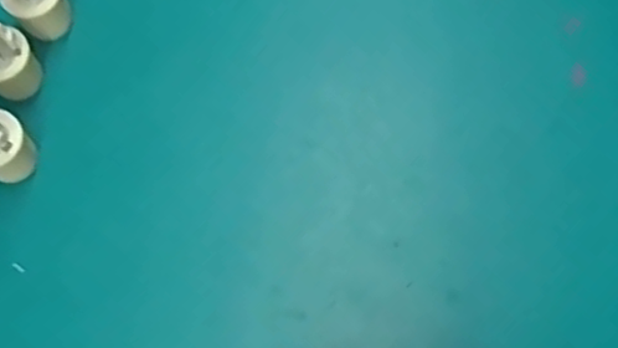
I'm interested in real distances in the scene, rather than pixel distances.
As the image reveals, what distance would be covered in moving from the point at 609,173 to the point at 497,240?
0.183 feet

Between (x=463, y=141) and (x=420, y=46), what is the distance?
0.152 ft

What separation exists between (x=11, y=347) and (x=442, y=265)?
168mm

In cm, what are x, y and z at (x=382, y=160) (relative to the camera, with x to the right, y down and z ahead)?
(3.1, -0.5, 31.2)

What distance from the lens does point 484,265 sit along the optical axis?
0.976 feet

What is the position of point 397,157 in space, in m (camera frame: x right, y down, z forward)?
(0.037, -0.007, 0.313)

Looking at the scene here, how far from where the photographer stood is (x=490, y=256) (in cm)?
29.9

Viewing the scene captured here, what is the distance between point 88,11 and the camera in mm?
336

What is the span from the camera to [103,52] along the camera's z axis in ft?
1.089

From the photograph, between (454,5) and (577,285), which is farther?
(454,5)

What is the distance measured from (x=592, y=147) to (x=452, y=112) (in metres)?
0.061

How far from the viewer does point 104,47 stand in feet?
1.091

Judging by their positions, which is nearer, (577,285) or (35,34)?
(577,285)

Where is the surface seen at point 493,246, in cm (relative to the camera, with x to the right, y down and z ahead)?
(7.5, 3.0, 30.1)

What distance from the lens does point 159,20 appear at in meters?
0.332

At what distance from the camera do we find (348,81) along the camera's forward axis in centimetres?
32.4

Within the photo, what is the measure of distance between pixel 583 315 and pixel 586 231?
0.035 meters

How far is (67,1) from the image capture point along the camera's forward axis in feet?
1.105

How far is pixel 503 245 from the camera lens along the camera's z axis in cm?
30.1

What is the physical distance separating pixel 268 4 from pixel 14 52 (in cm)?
10.4
